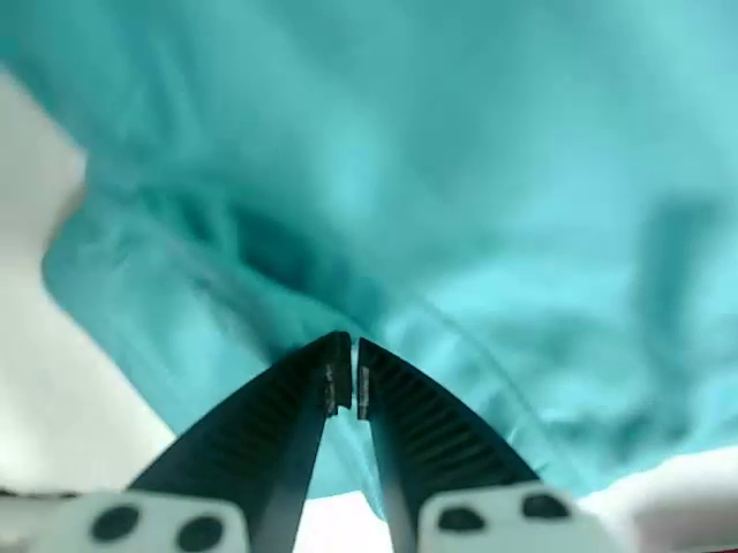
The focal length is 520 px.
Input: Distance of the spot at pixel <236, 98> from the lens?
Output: 11.7 cm
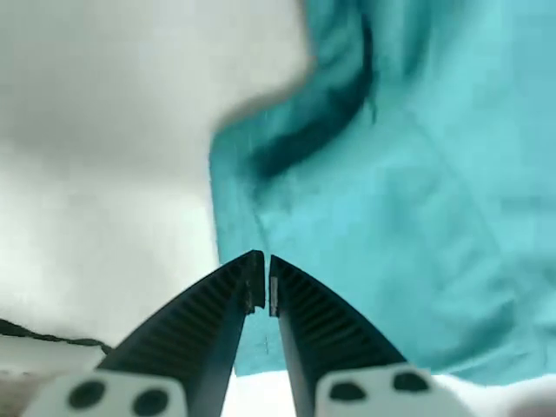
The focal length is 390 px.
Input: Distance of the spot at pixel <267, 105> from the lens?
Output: 13.7 cm
